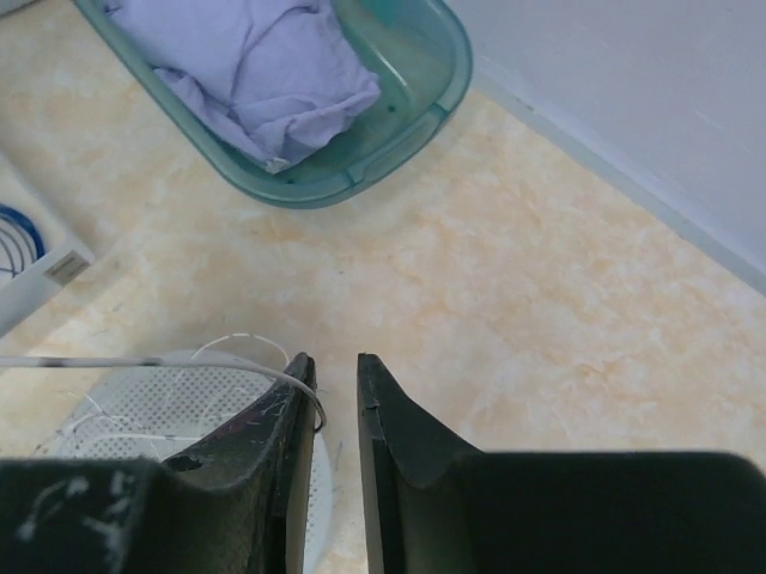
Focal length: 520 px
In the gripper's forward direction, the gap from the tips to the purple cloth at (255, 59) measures 0.344 m.
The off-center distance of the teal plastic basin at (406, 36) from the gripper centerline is 0.057 m right.
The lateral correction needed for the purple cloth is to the left.
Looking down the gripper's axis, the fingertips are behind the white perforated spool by 0.096 m.
